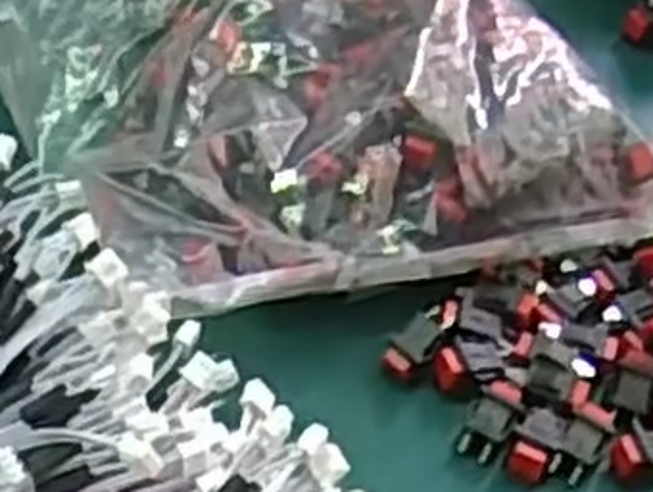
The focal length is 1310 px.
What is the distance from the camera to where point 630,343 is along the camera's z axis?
413 mm

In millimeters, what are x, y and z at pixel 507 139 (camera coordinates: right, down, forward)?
(58, -34, 418)

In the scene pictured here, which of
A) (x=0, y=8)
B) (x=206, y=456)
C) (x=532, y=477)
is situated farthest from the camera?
(x=0, y=8)

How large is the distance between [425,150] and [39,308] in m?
0.133

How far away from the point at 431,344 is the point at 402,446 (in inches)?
1.28

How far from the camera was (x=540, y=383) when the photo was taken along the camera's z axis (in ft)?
1.311

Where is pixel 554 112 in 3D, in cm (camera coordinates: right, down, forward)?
(7.4, -4.4, 42.8)

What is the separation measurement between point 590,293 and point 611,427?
0.053 meters

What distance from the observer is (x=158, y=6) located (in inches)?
17.71

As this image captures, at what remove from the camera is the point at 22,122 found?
443 millimetres

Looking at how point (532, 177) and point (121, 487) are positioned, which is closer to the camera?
point (121, 487)

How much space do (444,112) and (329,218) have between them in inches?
2.01

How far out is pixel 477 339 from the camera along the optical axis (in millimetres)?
409

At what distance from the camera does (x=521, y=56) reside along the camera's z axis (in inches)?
17.27

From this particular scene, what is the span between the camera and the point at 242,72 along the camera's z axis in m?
0.421

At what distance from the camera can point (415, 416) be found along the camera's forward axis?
0.400 meters

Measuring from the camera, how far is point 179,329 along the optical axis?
38.3 cm

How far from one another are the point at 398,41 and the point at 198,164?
3.66 inches

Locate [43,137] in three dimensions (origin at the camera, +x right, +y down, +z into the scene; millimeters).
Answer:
(-95, -36, 437)

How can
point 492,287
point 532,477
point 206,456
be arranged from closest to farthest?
point 206,456, point 532,477, point 492,287

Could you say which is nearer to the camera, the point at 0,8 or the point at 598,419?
the point at 598,419

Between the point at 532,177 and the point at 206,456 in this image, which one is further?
the point at 532,177
